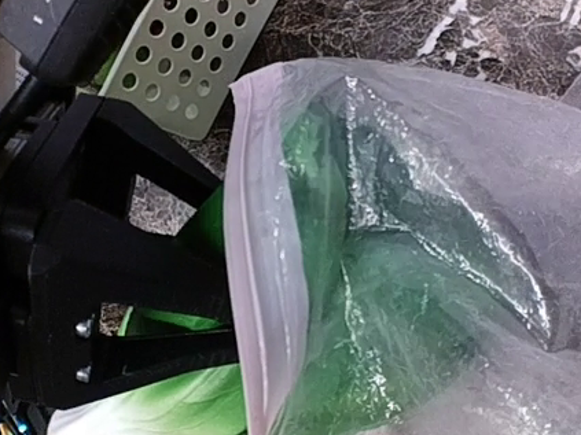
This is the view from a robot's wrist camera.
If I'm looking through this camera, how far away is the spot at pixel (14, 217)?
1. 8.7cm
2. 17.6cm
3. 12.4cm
1
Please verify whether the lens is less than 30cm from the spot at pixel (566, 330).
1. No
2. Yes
2
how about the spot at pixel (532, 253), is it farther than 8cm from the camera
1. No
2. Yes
2
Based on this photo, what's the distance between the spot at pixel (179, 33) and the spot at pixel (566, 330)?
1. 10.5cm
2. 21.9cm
2
